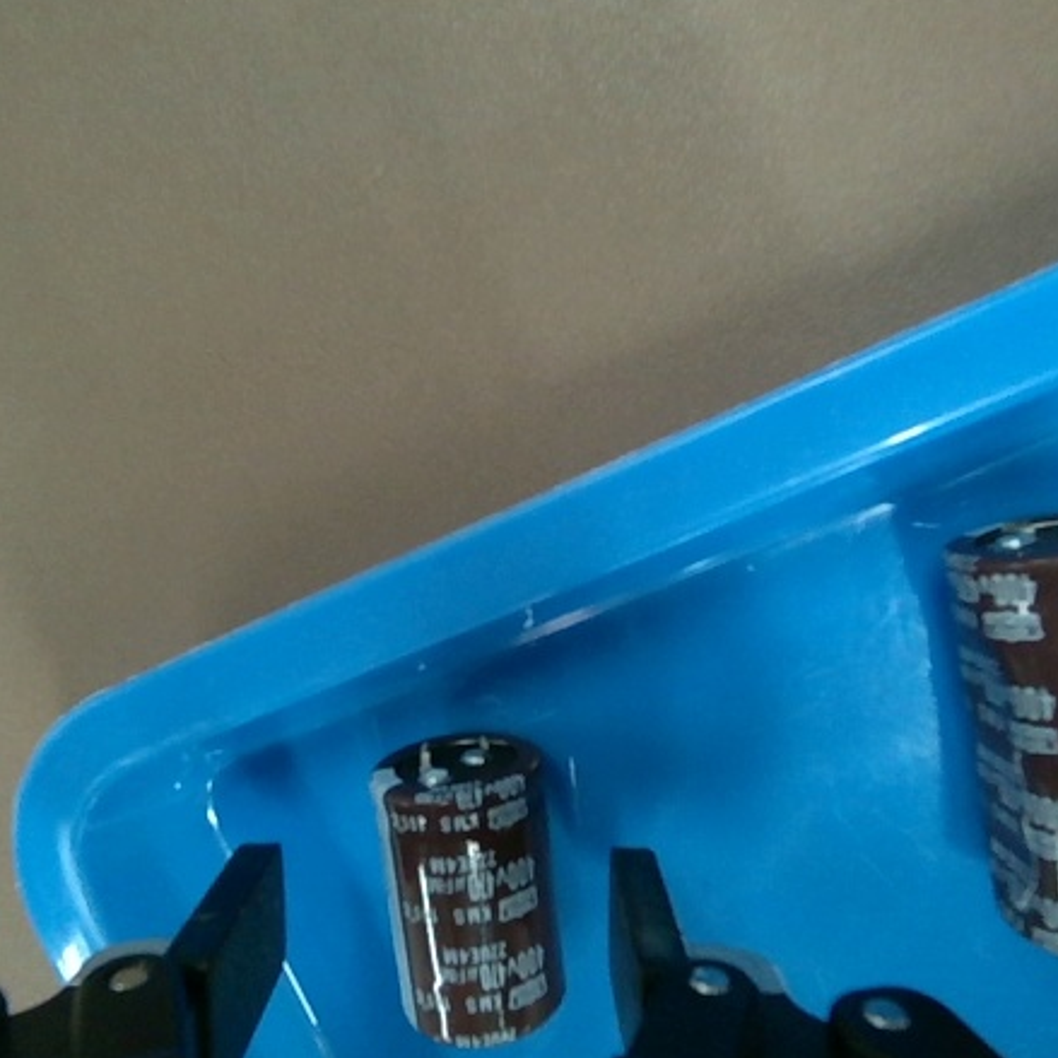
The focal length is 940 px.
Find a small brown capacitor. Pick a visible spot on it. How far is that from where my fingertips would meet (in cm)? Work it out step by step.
Where the fingertips would meet: pixel (443, 924), depth ≈ 16.4 cm
Small brown capacitor: pixel (471, 892), depth ≈ 14.8 cm
Ahead = object depth − fingertip depth = 14.8 − 16.4 = -1.6 cm
Right of the fingertips ≈ 0.5 cm
Down from the fingertips ≈ -1.1 cm
Total distance = √(ahead² + right² + down²) = √((-1.6)² + 0.5² + (-1.1)²) = 2.0 cm
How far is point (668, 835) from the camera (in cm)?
17.0
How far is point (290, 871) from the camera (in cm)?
18.7
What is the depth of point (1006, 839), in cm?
14.3
